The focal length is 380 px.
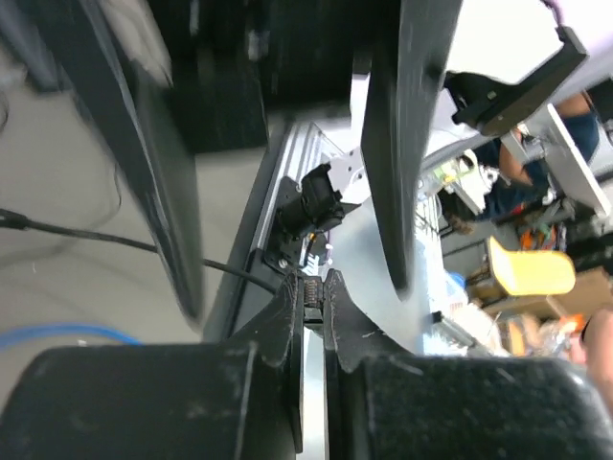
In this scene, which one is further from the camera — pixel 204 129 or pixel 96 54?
pixel 204 129

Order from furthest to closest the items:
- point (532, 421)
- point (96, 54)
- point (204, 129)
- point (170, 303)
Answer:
point (170, 303) > point (204, 129) > point (96, 54) > point (532, 421)

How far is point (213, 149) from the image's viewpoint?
0.17m

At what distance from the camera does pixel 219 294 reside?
0.51m

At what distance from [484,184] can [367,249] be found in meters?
0.88

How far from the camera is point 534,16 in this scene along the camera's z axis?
1.027 ft

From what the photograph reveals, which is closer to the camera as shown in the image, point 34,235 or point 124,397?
point 124,397

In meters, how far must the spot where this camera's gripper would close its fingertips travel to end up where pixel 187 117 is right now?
0.08

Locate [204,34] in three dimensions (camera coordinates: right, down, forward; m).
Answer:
(-0.040, -0.072, 0.137)

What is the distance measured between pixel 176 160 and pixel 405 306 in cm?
76.9

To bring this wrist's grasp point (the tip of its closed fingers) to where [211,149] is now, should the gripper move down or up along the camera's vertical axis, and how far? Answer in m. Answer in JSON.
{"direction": "up", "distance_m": 0.056}

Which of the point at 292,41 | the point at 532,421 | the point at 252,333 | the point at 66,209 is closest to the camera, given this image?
the point at 532,421

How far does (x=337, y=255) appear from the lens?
73.9cm

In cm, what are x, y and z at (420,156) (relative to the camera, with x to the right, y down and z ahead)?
(3.8, -2.6, 12.9)

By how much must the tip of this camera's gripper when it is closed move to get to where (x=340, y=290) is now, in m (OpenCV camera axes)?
(0.008, 0.000, -0.032)

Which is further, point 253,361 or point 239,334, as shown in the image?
point 239,334

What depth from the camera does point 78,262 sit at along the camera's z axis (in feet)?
1.29

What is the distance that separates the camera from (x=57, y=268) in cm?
37.8

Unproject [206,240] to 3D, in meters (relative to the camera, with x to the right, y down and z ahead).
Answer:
(-0.148, 0.013, 0.527)

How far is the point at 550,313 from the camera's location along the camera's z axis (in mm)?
2826

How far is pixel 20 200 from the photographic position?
0.38 meters

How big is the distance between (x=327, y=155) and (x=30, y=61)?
56.0 cm

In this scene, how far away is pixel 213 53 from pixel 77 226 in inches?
13.81

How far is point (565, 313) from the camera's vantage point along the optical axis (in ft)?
9.72

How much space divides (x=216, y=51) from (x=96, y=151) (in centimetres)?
39.1

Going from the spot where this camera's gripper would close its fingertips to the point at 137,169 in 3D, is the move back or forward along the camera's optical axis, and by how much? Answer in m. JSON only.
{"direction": "back", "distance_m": 0.028}

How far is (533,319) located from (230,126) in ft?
10.59
